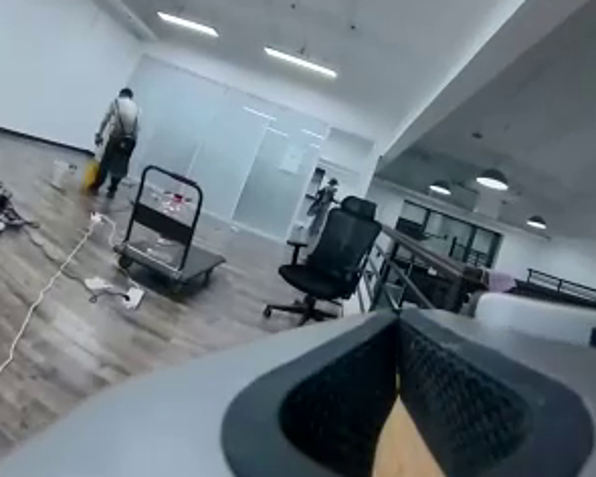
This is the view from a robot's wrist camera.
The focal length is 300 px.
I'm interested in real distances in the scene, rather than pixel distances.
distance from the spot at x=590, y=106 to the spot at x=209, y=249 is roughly 17.6ft
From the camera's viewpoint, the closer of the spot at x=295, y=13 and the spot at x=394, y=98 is the spot at x=295, y=13.
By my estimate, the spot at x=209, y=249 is 12.7ft from the camera.
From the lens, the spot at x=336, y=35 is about 14.4ft away.
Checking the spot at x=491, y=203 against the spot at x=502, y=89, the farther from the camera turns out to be the spot at x=491, y=203.
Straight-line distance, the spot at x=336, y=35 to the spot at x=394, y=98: 5.7ft.
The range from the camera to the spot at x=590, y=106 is 8.4ft.
